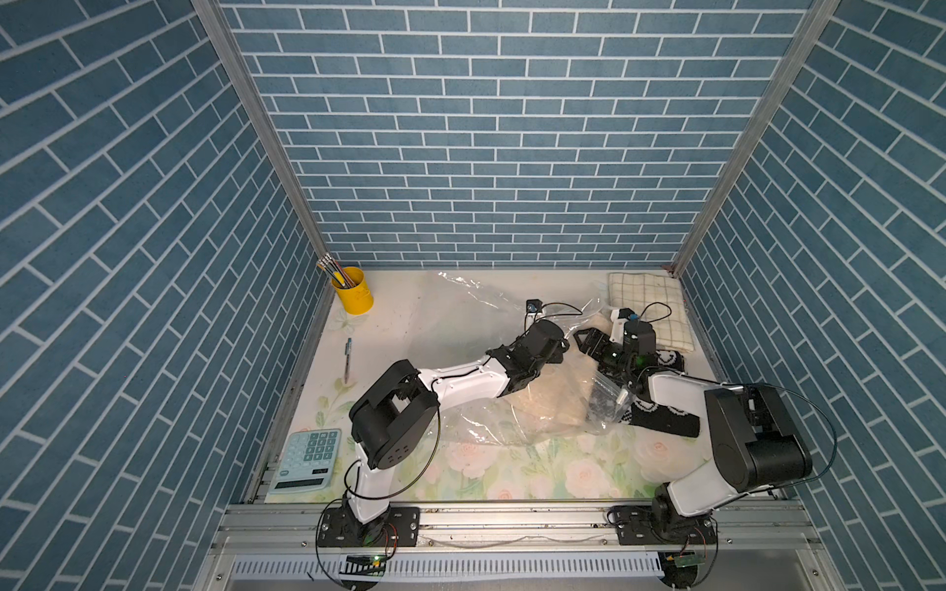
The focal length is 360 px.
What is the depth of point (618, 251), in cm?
122.0
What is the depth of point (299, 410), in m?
0.923
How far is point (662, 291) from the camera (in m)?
1.112
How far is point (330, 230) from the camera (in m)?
1.143
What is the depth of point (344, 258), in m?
1.245
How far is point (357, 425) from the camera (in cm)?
51.1
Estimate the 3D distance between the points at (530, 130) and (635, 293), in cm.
57.2
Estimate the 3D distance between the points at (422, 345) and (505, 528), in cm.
50.2
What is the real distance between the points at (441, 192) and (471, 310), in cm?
35.4
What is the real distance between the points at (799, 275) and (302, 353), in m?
1.276
